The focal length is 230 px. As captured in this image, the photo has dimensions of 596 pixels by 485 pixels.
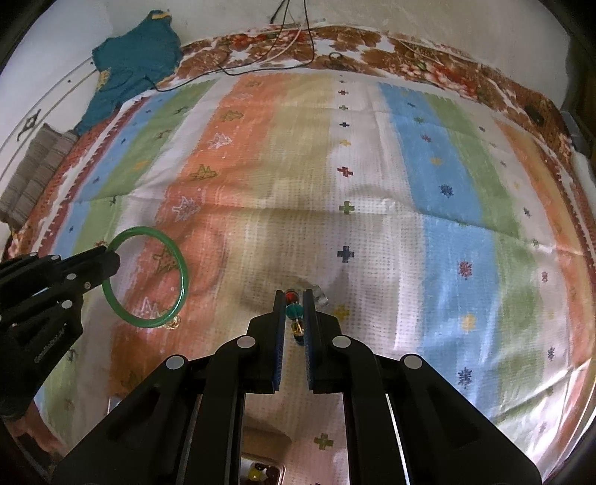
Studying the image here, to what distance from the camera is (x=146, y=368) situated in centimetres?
16.5

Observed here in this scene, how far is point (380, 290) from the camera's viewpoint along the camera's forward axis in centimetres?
19.5

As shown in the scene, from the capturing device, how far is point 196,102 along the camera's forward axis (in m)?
0.378

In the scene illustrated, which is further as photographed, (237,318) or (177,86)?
(177,86)

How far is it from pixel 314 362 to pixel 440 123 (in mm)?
453

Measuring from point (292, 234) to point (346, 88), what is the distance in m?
0.348

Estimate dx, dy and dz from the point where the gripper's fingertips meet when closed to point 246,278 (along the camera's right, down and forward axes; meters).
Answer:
(-0.049, -0.004, 0.081)

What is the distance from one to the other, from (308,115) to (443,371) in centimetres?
38.1

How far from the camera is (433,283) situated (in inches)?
7.57

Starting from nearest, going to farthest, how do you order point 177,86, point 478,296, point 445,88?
point 478,296 → point 445,88 → point 177,86

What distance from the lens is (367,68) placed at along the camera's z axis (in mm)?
435

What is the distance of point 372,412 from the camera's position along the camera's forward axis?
4.4 centimetres

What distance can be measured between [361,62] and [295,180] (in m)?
0.484

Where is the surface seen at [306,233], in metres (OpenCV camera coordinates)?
(0.009, -0.010, 0.226)

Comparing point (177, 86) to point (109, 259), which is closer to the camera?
point (109, 259)

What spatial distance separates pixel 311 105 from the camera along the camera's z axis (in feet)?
1.118

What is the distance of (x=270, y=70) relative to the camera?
43.1 centimetres

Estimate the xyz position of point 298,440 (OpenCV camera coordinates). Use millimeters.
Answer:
(1, 159, 136)

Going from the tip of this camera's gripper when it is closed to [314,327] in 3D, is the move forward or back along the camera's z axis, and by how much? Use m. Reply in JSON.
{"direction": "back", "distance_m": 0.045}

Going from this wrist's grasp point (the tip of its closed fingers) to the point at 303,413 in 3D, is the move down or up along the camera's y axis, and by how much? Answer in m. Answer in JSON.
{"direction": "down", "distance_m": 0.100}

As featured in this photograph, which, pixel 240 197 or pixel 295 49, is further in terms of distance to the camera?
pixel 295 49

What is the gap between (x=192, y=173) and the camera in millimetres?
279

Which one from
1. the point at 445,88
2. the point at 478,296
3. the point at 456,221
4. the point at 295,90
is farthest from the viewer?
the point at 445,88

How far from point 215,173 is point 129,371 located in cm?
25.8

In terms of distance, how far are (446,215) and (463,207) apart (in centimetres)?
3.9

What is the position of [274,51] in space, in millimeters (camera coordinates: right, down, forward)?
(-65, -554, 485)

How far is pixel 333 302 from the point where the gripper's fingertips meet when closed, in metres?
0.073
